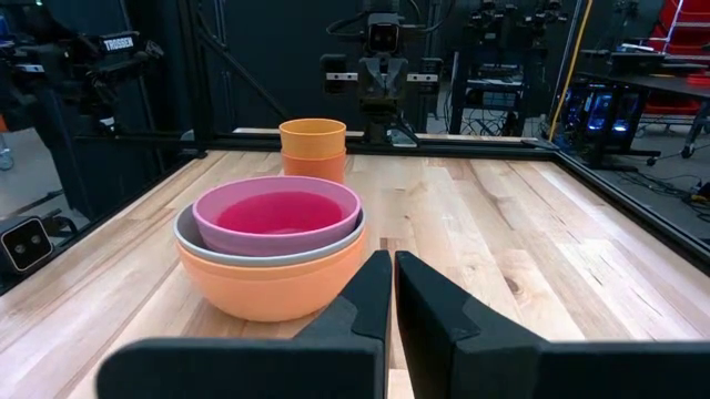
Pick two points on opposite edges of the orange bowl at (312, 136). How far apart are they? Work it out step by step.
Actual size ≈ 7.3 cm
Edge pixels: (281, 139), (344, 139)
Size in pixels = 344 - 281 = 63 px
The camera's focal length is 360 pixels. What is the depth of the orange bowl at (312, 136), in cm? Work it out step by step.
Depth = focal length × actual size / size in pixels = 360 × 7.3 / 63 = 41.7 cm
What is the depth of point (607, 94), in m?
2.88
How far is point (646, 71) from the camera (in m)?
2.58
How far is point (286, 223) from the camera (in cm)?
39.9
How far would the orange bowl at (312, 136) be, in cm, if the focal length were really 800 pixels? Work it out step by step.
Depth = focal length × actual size / size in pixels = 800 × 7.3 / 63 = 92.7 cm
